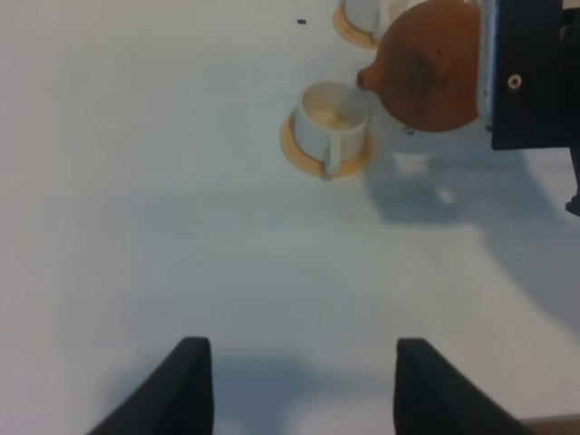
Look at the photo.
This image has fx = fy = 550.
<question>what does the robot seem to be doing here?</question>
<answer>it looks like it's pouring from a brown pot into a white cup.</answer>
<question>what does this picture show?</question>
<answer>a black gripper holding a brown pot next to a white cup on a tan saucer, on a pale tabletop.</answer>
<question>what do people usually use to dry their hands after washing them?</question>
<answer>a towel</answer>
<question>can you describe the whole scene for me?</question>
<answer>a brown pot with a spout is being held by a black gripper over a pale, slightly shiny table. a white cup sits on a tan saucer just below the spout, and another cup and saucer are partly visible at the top edge. two dark gripper fingers poke in from the bottom of the view.</answer>
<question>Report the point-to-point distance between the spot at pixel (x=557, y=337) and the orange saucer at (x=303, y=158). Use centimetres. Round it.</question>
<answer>20 centimeters</answer>
